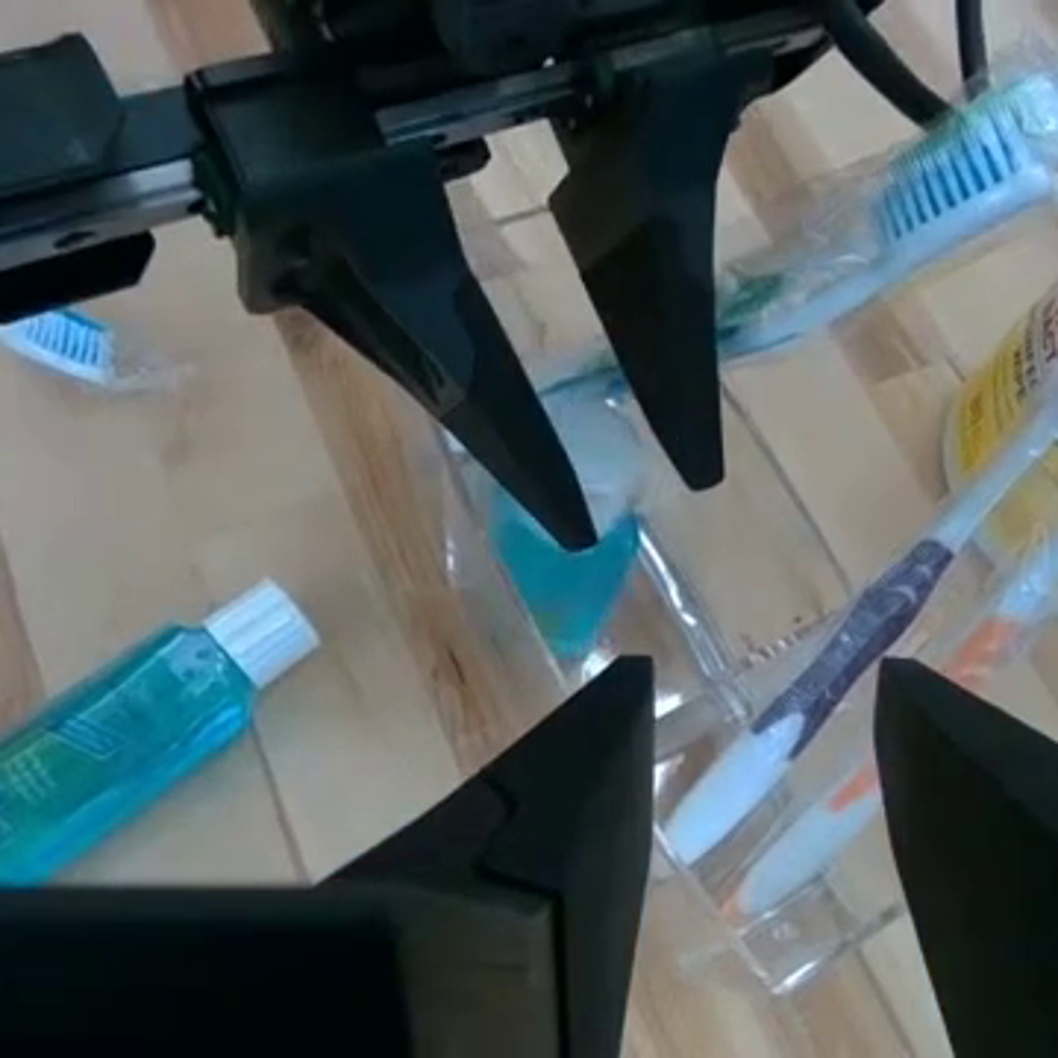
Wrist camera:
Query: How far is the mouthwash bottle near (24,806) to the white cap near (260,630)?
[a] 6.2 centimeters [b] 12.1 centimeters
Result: a
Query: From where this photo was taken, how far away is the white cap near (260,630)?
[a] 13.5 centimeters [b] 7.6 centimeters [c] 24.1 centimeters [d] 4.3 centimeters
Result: c
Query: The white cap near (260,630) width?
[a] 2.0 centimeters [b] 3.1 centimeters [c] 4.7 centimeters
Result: a
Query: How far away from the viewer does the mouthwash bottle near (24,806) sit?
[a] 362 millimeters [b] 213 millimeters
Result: b
